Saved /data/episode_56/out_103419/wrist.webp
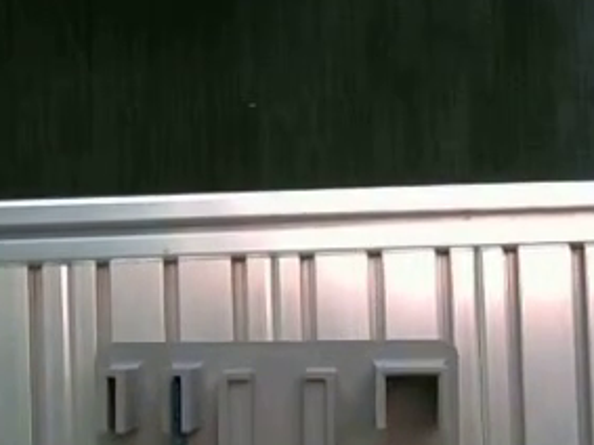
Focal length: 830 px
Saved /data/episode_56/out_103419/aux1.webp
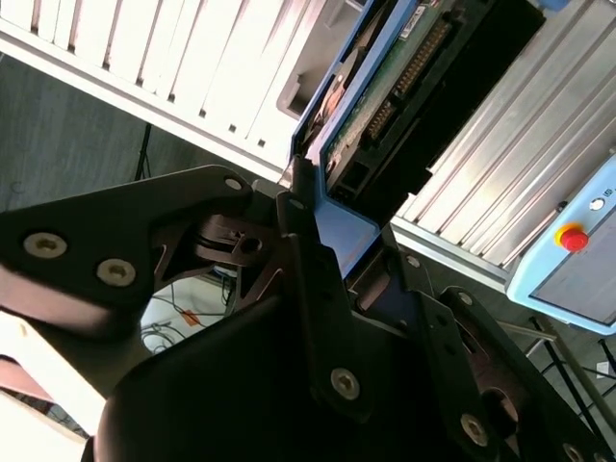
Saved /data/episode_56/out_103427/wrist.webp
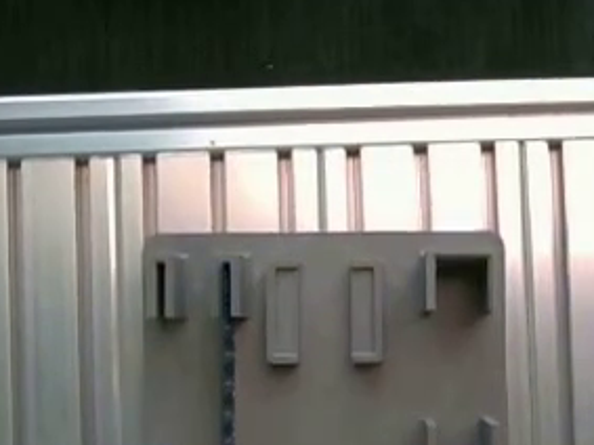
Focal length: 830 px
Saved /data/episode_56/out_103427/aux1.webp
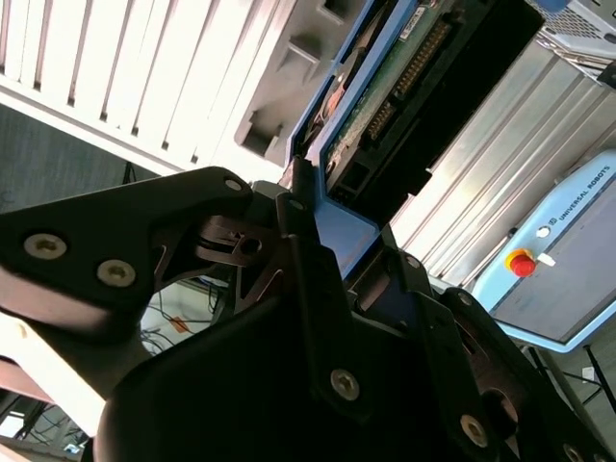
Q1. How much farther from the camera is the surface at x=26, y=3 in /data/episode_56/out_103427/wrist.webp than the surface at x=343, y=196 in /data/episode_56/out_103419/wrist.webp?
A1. 931 mm.

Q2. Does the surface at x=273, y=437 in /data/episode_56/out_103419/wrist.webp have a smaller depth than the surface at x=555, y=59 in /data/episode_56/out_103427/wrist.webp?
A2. Yes.

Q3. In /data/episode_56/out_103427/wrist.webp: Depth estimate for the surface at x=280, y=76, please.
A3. Approx. 1357 mm.

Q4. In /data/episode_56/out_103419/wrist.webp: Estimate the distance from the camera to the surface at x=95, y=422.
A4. Approx. 460 mm.

